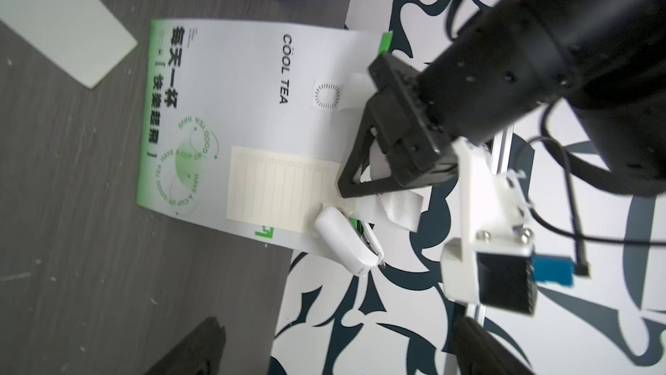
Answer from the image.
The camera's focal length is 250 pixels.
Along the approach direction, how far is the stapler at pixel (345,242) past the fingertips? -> 9.7 centimeters
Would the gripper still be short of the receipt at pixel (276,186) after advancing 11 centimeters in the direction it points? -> yes
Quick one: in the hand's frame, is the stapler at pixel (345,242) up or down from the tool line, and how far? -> down by 3.9 centimeters
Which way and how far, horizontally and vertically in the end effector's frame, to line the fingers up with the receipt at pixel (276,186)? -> left by 6.9 centimeters and down by 2.2 centimeters
